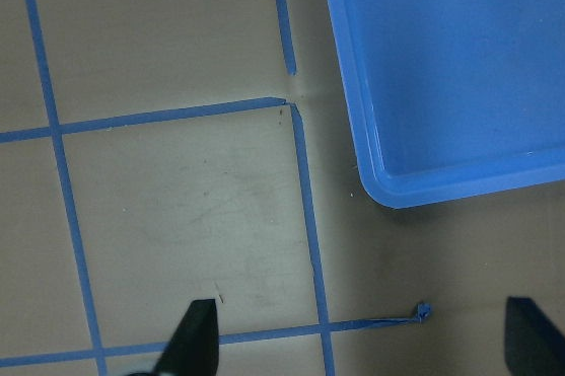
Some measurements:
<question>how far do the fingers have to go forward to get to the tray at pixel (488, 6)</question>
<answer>304 mm.</answer>
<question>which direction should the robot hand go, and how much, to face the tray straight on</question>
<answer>Right 138 mm and up 146 mm.</answer>
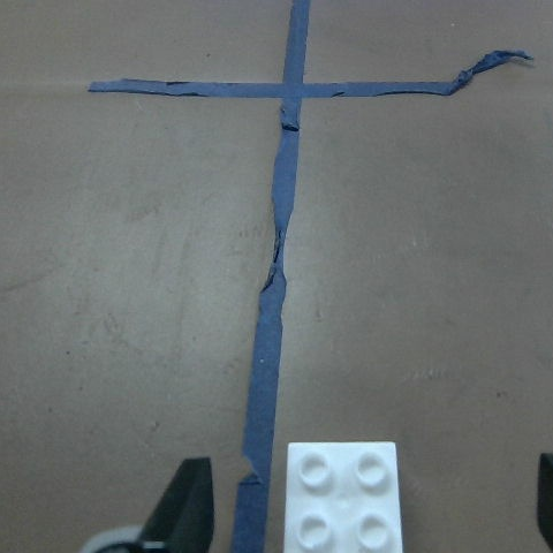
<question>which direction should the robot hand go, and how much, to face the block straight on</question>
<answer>Left 9 mm and down 5 mm.</answer>
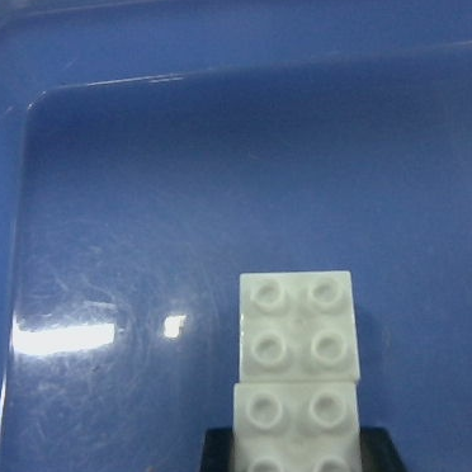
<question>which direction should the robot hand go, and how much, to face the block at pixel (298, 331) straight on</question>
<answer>Right 1 mm and up 36 mm.</answer>
